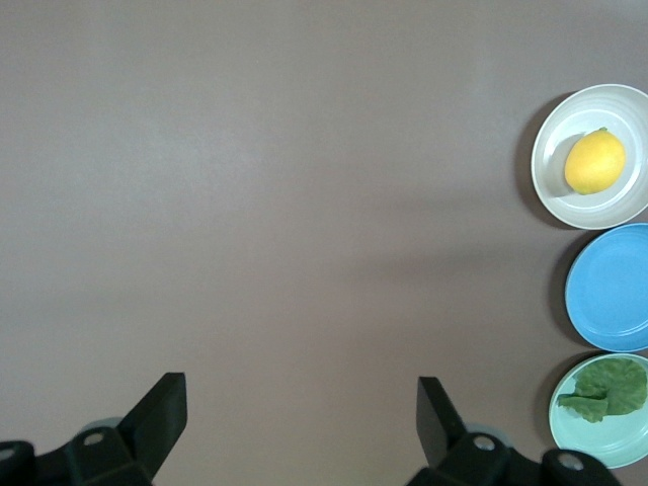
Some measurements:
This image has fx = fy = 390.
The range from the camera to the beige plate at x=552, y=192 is 21.9 in.
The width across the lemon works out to 2.7 in.
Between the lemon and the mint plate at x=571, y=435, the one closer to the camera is the lemon.
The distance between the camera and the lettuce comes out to 23.9 in.
